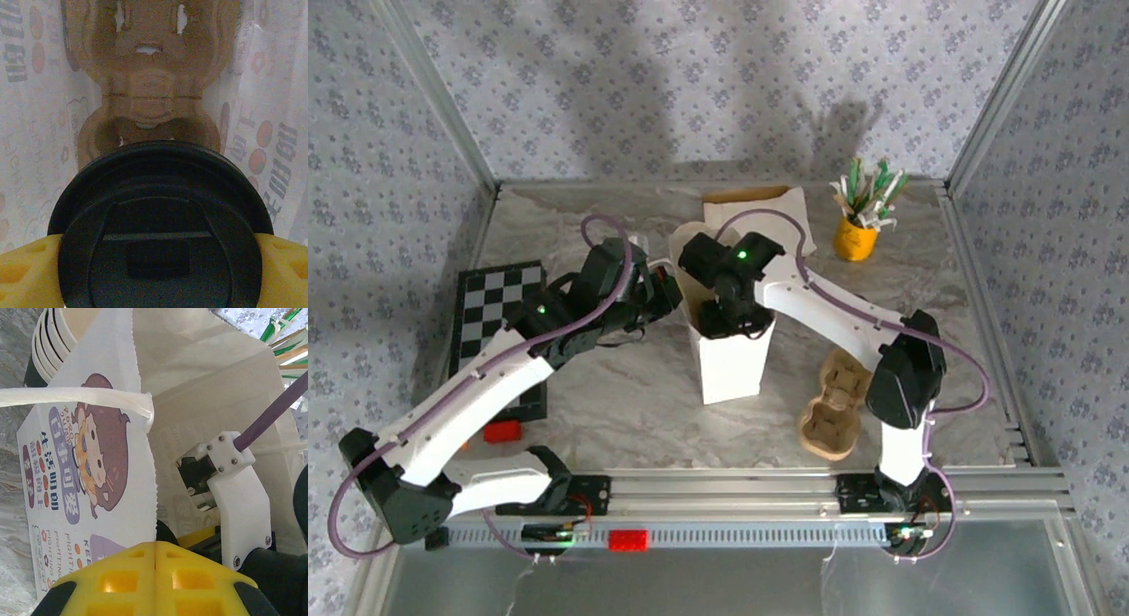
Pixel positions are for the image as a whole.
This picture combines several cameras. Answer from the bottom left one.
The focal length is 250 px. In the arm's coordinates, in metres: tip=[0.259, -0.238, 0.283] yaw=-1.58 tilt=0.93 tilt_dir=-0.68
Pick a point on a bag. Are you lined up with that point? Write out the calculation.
Bag: pixel (96, 436)
Going straight down, the gripper lands at: (10, 531)
Offset right in the picture ≈ -0.006 m (as if seen from straight overhead; perspective puts the point's pixel right of the landing spot)
Offset up in the picture ≈ 0.056 m
Picture right, in the arm's axes = (cos(yaw), sin(yaw)) = (cos(-1.58), sin(-1.58)) = (-0.009, -1.000)
Picture up, in the arm's axes = (-sin(yaw), cos(yaw)) = (1.000, -0.009)
Move = offset right × picture right + offset up × picture up = -0.006 × (-0.009, -1.000) + 0.056 × (1.000, -0.009) = (0.056, 0.005) m
Target = tip + move = (0.259, -0.238) + (0.056, 0.005) = (0.315, -0.233) m
Distance to move = √(0.056² + 0.005²) = 0.056 m
Lined up (within 0.02 m)? 0.056 ≥ 0.02, so no
